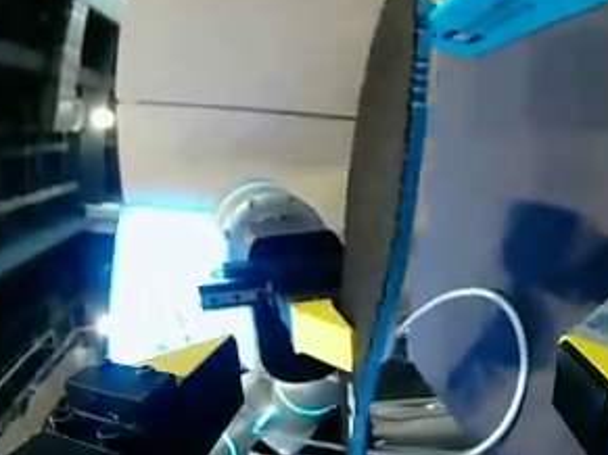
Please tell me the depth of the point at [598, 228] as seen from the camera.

Depth: 37.0 cm.

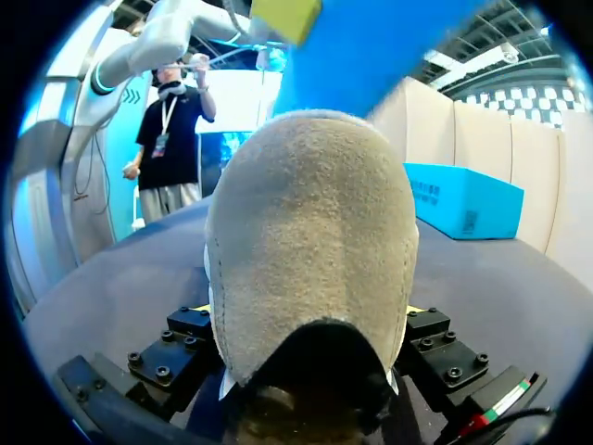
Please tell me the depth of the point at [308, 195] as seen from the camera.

Depth: 5.3 cm.

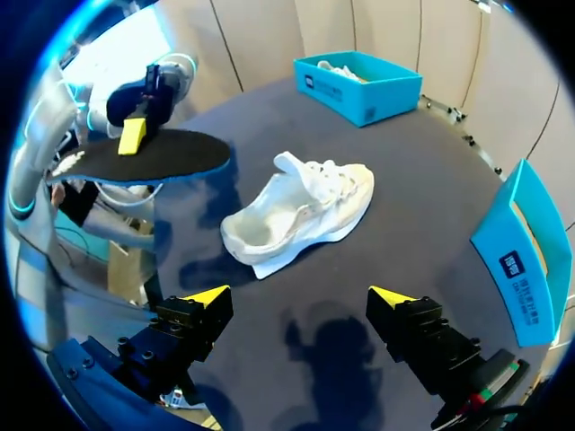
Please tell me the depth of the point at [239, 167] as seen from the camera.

Depth: 46.0 cm.

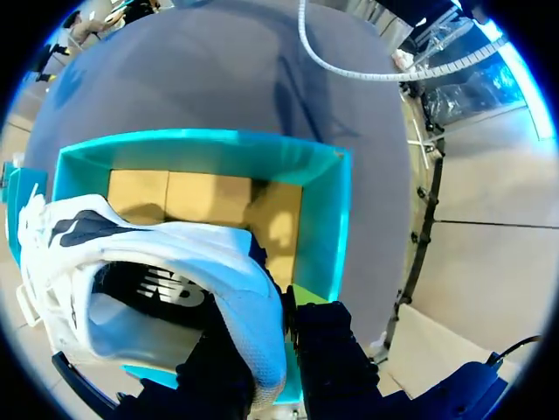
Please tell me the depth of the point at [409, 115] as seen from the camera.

Depth: 120.6 cm.

